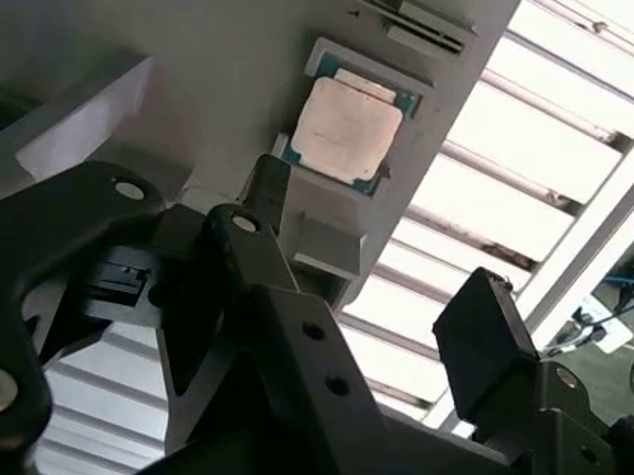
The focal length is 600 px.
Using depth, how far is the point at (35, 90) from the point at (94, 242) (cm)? 23.5 cm or so.
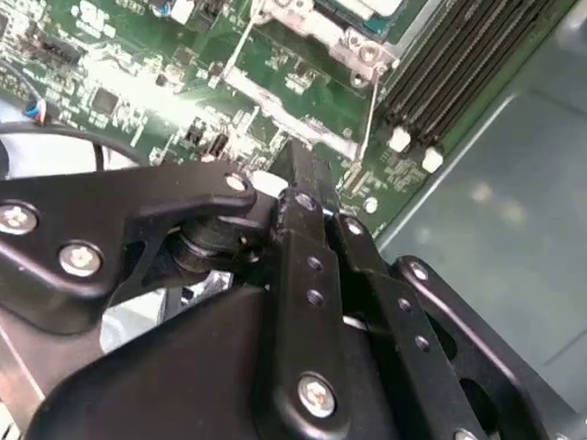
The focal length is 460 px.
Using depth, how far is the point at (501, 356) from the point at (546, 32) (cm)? 17.6 cm or so.
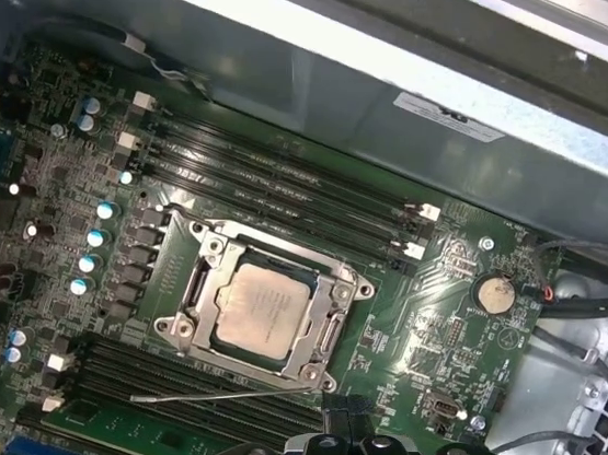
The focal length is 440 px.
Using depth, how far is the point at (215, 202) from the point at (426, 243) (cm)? 11.4 cm or so.
